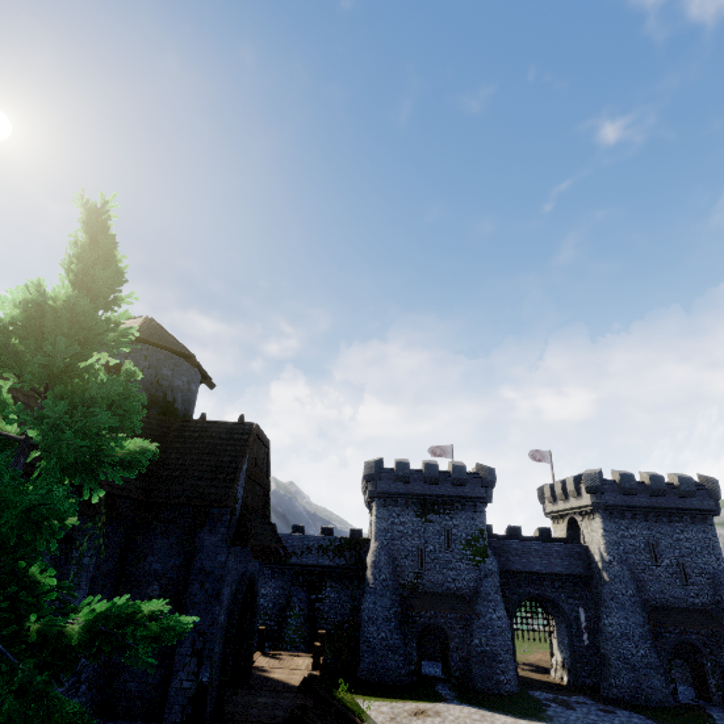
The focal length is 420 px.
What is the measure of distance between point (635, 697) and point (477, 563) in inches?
544

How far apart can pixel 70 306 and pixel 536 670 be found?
166ft

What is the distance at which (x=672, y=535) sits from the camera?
122ft

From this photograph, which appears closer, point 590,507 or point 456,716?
point 456,716

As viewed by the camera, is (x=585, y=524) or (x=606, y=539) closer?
(x=606, y=539)

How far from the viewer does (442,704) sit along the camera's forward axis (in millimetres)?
26953

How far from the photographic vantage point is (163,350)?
16.3 metres

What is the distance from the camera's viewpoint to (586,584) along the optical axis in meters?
38.1

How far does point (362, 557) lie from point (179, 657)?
2904cm

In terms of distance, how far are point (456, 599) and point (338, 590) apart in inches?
410

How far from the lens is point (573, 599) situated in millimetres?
37726

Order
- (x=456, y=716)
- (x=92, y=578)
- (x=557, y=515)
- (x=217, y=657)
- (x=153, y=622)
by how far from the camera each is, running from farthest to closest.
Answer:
(x=557, y=515), (x=456, y=716), (x=217, y=657), (x=92, y=578), (x=153, y=622)

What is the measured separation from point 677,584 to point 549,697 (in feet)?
47.5

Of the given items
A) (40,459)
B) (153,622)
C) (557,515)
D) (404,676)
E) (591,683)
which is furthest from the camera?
(557,515)

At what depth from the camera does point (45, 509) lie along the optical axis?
3.82 meters

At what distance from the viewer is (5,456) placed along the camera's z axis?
5.19 m

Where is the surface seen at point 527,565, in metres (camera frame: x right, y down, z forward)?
(14.99, 18.66, 38.34)

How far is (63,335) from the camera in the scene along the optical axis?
4981mm

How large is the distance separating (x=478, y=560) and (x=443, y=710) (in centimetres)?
1221

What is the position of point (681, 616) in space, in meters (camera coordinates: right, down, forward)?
(25.43, 20.48, 34.07)

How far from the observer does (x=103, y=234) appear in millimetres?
6329

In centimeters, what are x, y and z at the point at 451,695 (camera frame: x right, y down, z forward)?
(636, 2403, 2959)

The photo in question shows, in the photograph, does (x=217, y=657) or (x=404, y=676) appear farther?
(x=404, y=676)
